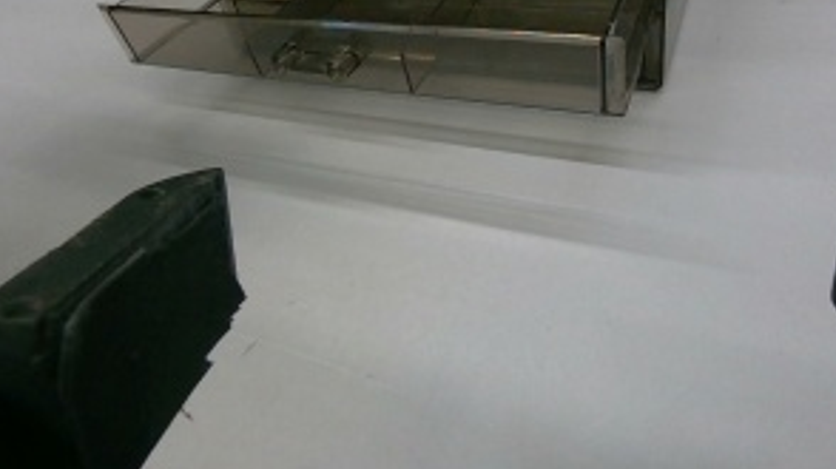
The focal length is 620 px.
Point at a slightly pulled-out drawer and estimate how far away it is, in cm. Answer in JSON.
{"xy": [248, 21], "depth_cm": 23.6}
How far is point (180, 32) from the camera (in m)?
0.256
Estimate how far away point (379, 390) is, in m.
0.171
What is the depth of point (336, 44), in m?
0.227
